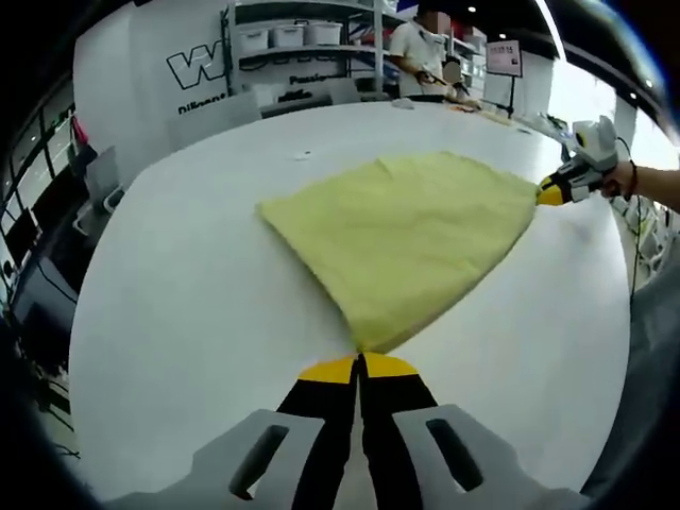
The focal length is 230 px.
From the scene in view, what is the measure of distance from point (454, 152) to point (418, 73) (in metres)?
1.120

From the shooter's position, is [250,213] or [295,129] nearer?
[250,213]

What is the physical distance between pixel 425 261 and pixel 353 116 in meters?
0.677

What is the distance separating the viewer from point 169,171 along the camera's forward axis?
1.472ft

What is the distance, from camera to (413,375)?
83 millimetres

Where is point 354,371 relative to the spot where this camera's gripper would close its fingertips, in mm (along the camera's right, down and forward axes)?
(7, 3, -30)

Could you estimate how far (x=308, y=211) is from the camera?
233 mm

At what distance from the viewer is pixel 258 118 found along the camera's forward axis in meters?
0.892

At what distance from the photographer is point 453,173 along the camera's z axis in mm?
304

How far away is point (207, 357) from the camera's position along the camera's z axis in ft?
0.418

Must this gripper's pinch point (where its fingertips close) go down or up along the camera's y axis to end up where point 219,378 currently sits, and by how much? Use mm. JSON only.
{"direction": "down", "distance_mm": 33}

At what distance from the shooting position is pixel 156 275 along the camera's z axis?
0.183 metres

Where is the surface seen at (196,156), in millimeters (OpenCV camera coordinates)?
(-430, -283, 500)

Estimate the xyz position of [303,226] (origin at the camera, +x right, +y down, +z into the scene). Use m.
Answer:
(-0.040, -0.027, 0.213)

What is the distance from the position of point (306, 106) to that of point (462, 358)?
7.132 ft

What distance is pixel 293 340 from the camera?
0.461 feet

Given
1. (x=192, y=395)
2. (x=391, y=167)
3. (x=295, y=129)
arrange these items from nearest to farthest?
(x=192, y=395), (x=391, y=167), (x=295, y=129)

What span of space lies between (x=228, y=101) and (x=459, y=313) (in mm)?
1166

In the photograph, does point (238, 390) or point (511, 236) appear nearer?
point (238, 390)

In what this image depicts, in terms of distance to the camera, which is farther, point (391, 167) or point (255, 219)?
point (391, 167)

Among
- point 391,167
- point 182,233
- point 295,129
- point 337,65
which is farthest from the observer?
point 337,65

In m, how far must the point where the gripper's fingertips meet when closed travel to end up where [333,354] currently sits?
0.016

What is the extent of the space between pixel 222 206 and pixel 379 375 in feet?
0.929

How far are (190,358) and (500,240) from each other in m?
0.301

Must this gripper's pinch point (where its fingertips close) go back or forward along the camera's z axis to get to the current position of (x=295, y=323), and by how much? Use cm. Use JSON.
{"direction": "forward", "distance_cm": 2.6}

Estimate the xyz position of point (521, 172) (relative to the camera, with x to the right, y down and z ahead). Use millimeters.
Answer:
(377, -176, 349)

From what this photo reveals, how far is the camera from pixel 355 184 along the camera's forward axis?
276 mm
